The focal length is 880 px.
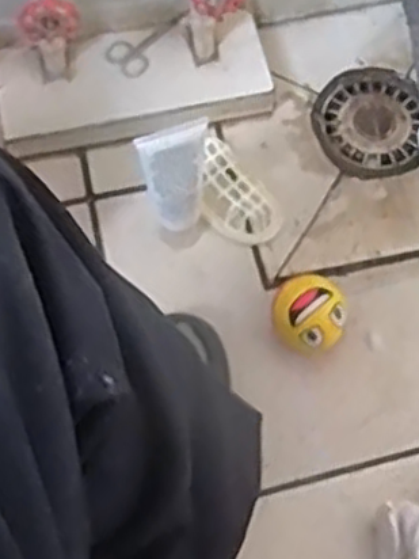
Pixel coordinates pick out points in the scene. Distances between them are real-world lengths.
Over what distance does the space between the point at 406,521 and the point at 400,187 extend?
1.045ft

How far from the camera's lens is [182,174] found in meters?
0.730

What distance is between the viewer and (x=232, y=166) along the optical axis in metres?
0.834

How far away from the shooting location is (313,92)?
0.905 m

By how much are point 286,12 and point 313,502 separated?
49.6 cm

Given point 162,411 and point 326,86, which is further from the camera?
point 326,86

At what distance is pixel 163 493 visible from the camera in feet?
1.699

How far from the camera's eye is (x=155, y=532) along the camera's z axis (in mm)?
539

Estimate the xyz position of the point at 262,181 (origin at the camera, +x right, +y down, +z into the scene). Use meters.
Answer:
(0.052, -0.096, 0.859)

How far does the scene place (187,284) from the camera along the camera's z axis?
0.827 m

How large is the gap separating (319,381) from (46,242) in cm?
43.7

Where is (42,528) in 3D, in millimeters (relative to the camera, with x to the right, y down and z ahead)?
(-67, 100, 383)

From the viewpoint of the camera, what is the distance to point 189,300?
824 mm

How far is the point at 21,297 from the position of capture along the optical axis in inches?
14.30

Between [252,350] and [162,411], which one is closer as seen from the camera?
[162,411]

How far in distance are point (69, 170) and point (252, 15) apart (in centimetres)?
25.3

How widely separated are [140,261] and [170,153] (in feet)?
0.528

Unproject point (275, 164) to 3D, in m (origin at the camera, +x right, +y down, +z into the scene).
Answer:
(0.066, -0.114, 0.871)

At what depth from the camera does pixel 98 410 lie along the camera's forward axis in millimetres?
421

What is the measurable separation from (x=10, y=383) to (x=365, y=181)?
22.54 inches

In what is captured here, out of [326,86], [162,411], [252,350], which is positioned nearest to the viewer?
[162,411]

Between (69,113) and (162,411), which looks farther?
(69,113)

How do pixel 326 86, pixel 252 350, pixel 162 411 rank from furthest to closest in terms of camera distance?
pixel 326 86
pixel 252 350
pixel 162 411
